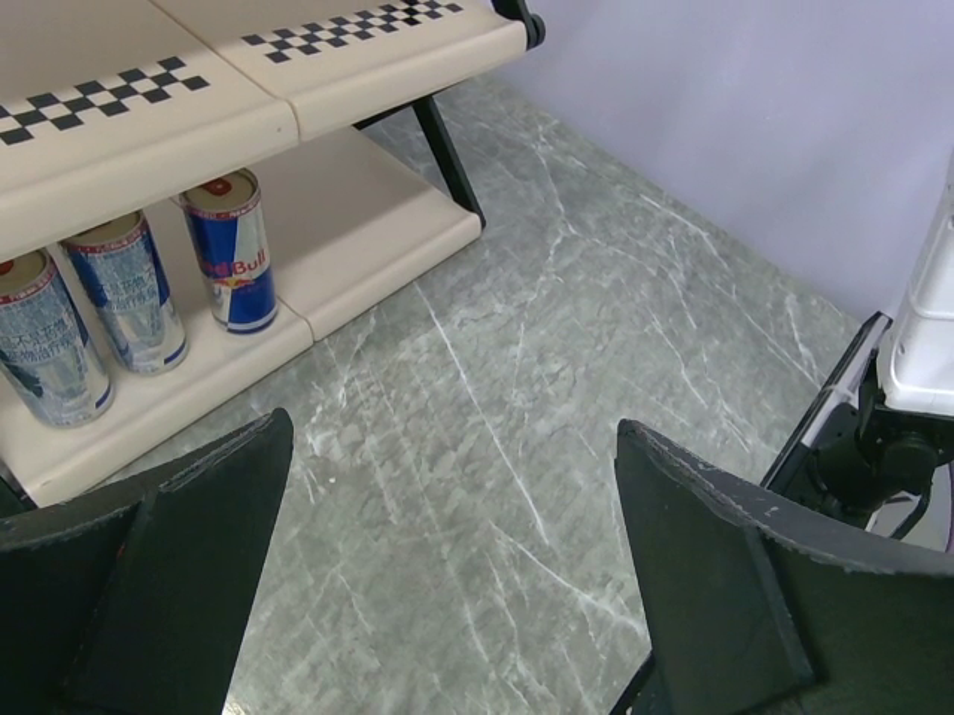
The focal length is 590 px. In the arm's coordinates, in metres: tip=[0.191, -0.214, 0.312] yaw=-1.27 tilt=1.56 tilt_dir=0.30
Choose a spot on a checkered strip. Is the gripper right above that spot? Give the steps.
Checkered strip: at (108, 97)
Going straight down, the gripper lands at: (373, 672)
Error right in the picture ≈ -0.191 m
Error up in the picture ≈ 0.231 m
Picture right, in the arm's axes = (cos(yaw), sin(yaw)) = (cos(-1.27), sin(-1.27)) = (0.296, -0.955)
Picture up, in the arm's axes = (-sin(yaw), cos(yaw)) = (0.955, 0.296)
Move = error right * picture right + error up * picture up = -0.191 * (0.296, -0.955) + 0.231 * (0.955, 0.296) = (0.164, 0.251) m
Goal = tip + move = (0.191, -0.214) + (0.164, 0.251) = (0.355, 0.037) m
Length of the move = sqrt(0.164^2 + 0.251^2) = 0.300 m
Lined up (within 0.02 m)? 0.300 >= 0.02, so no
